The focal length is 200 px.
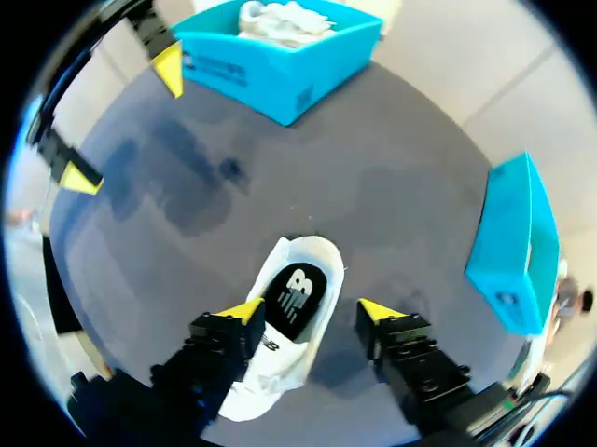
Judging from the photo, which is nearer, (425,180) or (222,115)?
(222,115)

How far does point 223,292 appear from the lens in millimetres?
235

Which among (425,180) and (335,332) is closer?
(335,332)

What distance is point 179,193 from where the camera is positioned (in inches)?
9.66

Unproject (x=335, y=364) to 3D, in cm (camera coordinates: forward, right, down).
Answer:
(23.8, 3.5, 19.9)

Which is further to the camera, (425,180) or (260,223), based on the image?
(425,180)

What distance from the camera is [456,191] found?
1.007 ft

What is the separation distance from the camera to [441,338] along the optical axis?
0.863 ft

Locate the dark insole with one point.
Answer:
[298, 296]

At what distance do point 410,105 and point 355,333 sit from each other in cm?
45.3

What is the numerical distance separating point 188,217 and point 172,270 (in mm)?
82

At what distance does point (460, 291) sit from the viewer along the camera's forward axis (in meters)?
0.28

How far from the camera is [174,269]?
0.753 feet

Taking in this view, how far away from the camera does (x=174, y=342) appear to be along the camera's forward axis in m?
0.21

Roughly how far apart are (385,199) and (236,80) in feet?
0.99

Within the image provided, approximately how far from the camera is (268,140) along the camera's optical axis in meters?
0.27

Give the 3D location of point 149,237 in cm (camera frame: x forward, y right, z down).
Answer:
(22.9, -25.2, 1.2)

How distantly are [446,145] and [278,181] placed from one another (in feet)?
1.18
